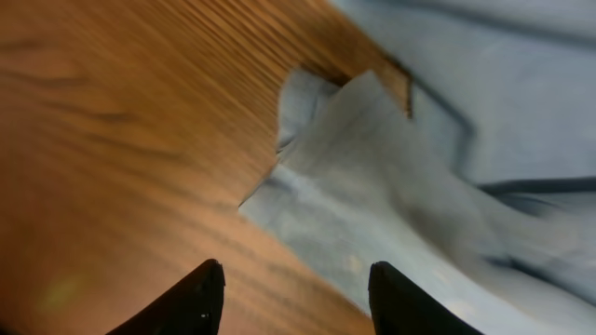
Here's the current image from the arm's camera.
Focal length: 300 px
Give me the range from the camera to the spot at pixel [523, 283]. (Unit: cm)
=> 12.9cm.
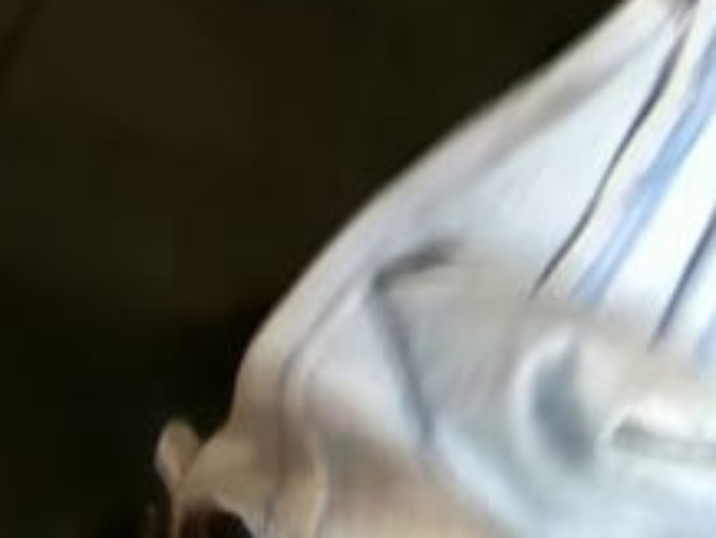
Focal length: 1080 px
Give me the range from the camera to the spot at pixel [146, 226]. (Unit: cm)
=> 23.6cm.
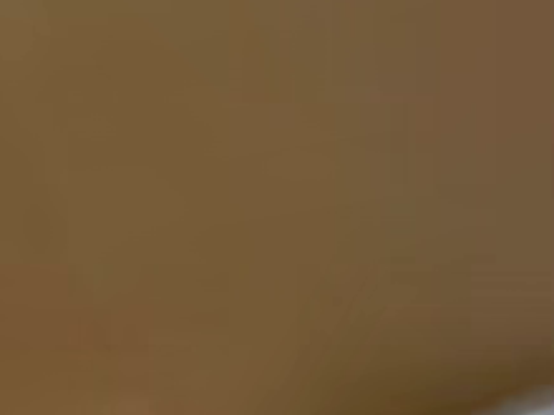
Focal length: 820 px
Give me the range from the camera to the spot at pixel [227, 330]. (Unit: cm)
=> 58.0cm.
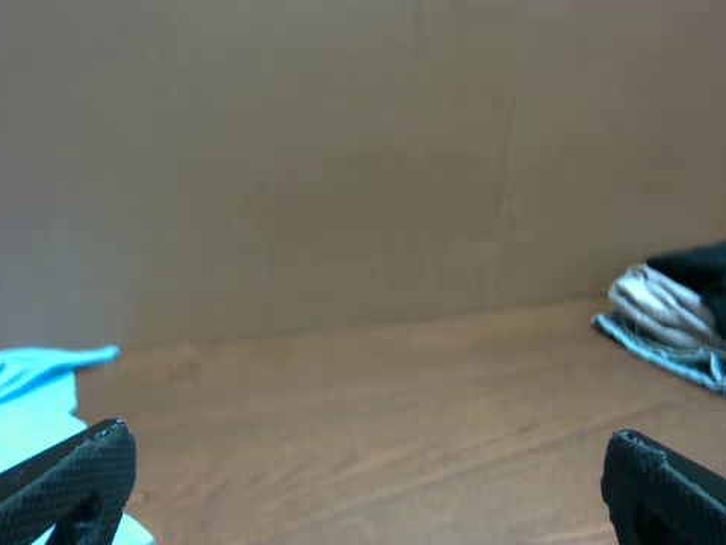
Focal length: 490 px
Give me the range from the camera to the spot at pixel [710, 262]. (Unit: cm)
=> 58.9cm.
